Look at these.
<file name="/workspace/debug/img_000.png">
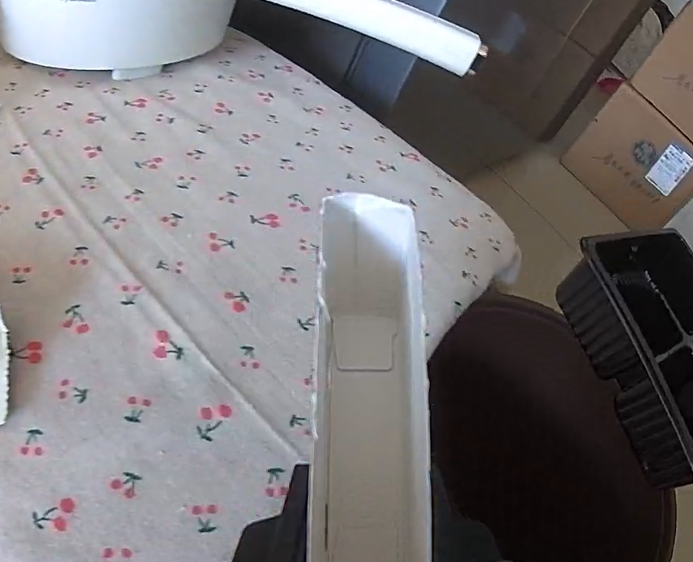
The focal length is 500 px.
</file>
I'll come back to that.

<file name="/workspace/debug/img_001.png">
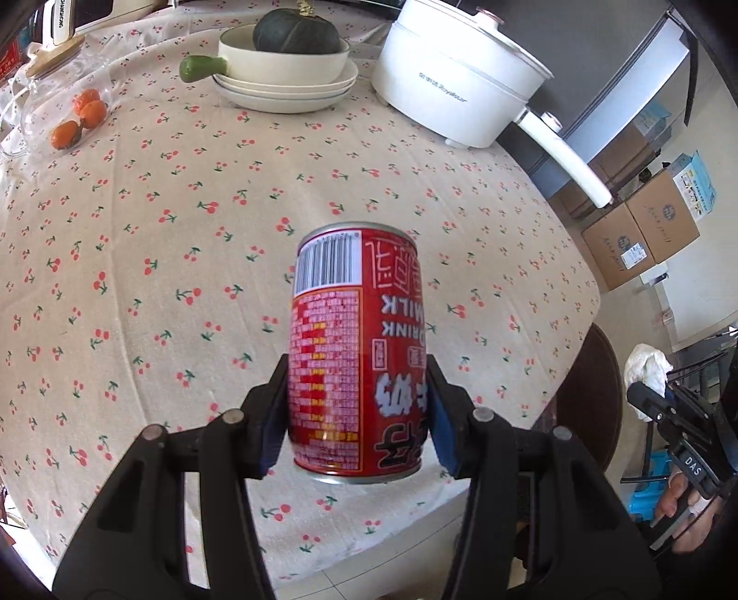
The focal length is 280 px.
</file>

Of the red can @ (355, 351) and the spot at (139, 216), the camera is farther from the spot at (139, 216).
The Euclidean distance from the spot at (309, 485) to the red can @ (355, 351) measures 4.7 inches.
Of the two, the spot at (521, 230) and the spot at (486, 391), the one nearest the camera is the spot at (486, 391).
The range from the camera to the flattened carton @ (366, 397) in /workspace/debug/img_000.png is 3.9 inches.
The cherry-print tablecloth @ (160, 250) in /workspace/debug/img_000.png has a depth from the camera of 9.8 inches.
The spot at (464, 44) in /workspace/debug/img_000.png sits 14.2 inches from the camera.
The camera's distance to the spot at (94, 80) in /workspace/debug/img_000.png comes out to 13.4 inches.
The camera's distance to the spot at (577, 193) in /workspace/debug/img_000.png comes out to 45.8 inches.
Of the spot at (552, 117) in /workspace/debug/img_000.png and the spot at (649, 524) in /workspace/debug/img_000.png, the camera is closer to the spot at (649, 524) in /workspace/debug/img_000.png.
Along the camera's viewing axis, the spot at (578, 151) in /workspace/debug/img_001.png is 14.2 inches out.
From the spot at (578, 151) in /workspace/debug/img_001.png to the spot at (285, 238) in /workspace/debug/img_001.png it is 21.3 inches.
